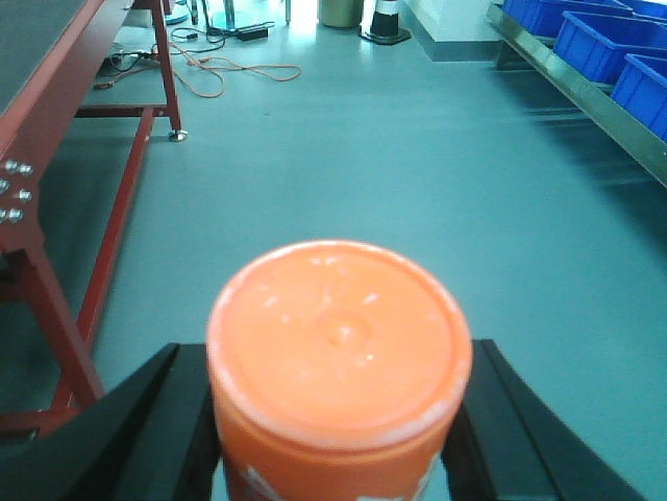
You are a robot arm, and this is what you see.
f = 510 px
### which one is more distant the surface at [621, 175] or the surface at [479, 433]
surface at [621, 175]

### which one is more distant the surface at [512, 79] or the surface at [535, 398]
surface at [512, 79]

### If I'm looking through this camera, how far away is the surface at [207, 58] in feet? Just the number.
8.5

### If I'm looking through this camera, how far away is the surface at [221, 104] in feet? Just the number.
7.5

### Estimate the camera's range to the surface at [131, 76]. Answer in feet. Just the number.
7.8

